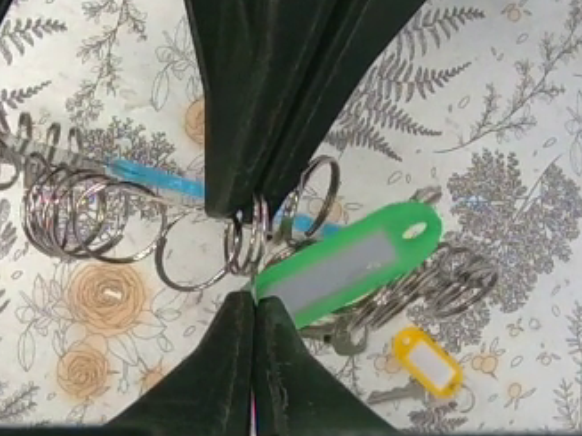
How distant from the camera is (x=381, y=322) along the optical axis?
0.396 metres

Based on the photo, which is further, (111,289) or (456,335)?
(456,335)

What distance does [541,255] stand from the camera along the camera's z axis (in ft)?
1.373

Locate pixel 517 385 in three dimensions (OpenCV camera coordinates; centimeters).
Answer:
(13.4, 10.0, 42.0)

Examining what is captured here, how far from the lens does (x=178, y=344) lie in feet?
1.214

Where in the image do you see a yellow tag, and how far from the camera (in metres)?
(426,360), 0.401 metres

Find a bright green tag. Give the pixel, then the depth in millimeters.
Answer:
(351, 262), 154 millimeters

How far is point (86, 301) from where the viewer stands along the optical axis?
1.171ft

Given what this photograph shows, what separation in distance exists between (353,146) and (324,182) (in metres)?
0.025

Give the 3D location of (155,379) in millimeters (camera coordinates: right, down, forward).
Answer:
(-72, 86, 368)

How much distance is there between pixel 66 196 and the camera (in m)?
0.351

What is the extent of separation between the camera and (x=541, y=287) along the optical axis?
16.53 inches

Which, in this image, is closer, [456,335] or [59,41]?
[59,41]

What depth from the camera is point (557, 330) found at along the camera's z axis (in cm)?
42.4

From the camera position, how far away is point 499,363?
416 millimetres

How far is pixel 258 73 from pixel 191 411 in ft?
0.236

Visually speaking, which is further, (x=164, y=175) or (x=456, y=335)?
(x=456, y=335)

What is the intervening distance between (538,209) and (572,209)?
2.3 cm

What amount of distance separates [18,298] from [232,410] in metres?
0.295

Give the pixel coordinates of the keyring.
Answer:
[93, 218]
